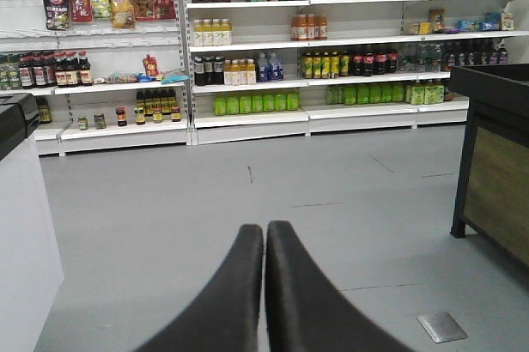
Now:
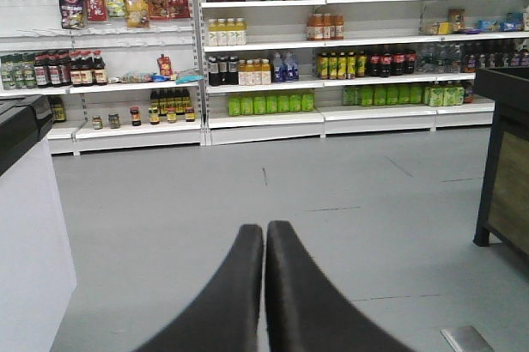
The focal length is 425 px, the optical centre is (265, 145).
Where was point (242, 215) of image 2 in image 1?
[228, 213]
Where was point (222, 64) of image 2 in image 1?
[208, 64]
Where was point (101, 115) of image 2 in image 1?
[87, 116]
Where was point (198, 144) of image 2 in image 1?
[185, 144]
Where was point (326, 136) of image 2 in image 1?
[311, 134]
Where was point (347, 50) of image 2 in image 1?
[331, 50]
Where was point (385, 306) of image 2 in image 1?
[365, 295]
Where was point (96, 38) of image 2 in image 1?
[82, 38]
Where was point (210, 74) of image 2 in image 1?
[196, 74]
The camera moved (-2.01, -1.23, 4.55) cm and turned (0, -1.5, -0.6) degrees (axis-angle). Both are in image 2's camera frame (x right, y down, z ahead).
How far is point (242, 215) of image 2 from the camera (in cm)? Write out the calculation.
Same point in image 1: (228, 213)
Lens distortion: small
With the camera's turn undone = (228, 213) rotated by (0, 1.5, 0.6) degrees = (238, 213)
Shift in x = 238 − 242 = -4 px, too small to triangulate
Depth by eye ≈ 207.1 cm
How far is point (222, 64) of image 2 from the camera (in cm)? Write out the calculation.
Same point in image 1: (208, 64)
Lens distortion: small
With the camera's turn undone = (208, 64) rotated by (0, 1.5, 0.6) degrees = (220, 64)
Shift in x = 220 − 222 = -2 px, too small to triangulate
Depth by eye ≈ 308.2 cm
